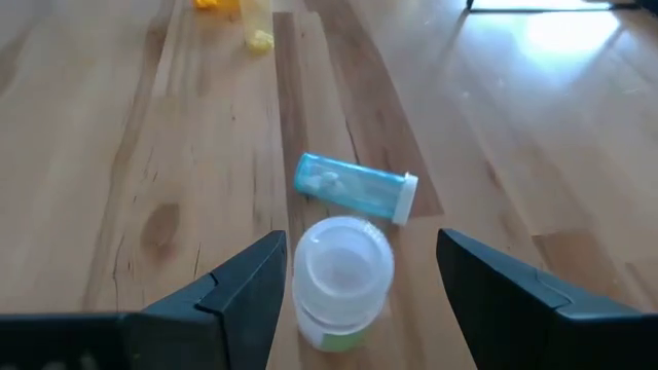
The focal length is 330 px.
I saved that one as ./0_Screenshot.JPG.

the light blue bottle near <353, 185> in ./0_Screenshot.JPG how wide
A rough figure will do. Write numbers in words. Twenty-three millimetres
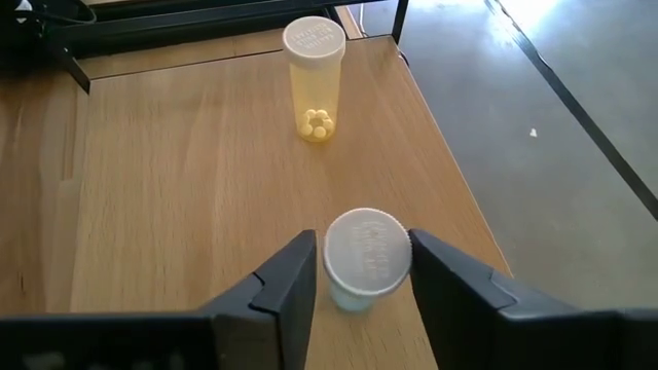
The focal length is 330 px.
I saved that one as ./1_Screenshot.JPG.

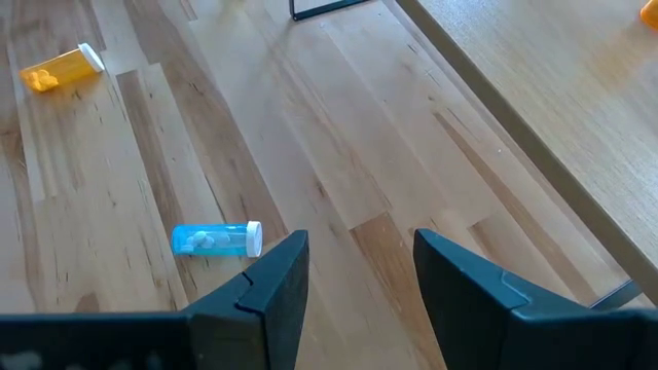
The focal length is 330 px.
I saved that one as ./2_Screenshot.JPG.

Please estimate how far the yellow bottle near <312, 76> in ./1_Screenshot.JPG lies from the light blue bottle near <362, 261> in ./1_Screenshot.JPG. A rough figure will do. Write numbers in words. Eighty-eight millimetres
